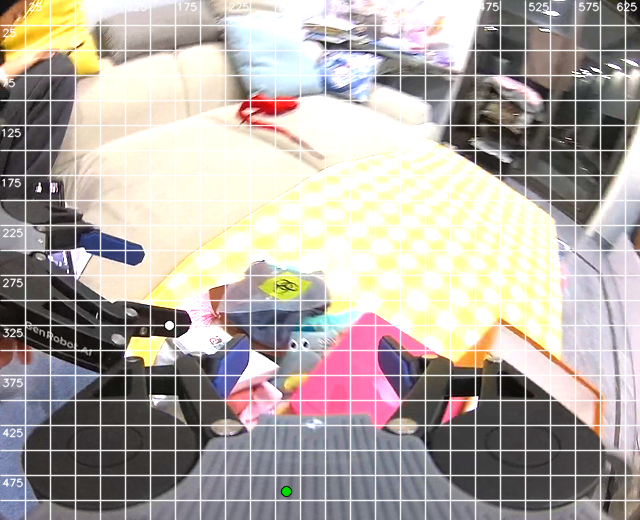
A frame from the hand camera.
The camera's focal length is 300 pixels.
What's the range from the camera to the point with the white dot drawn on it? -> approximately 0.153 meters
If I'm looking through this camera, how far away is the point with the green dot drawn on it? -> approximately 0.038 meters
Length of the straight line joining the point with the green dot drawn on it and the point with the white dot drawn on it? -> approximately 0.139 meters
